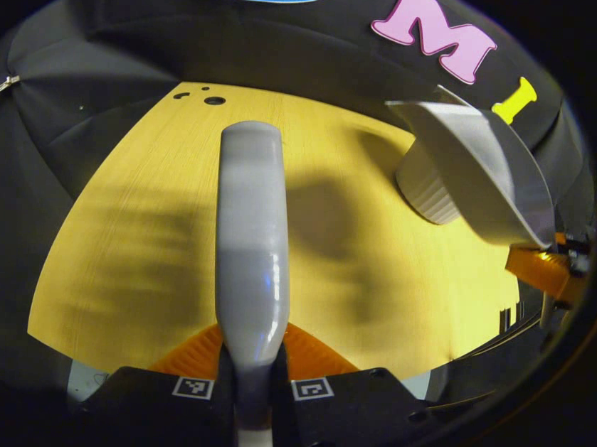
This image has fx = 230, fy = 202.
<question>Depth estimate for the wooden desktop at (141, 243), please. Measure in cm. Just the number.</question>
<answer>23.1</answer>
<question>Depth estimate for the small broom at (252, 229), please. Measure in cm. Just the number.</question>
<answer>11.0</answer>
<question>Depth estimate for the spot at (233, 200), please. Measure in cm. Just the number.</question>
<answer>11.2</answer>
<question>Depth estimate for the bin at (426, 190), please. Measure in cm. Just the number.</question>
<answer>39.4</answer>
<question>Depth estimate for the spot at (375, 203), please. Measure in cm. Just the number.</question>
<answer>40.5</answer>
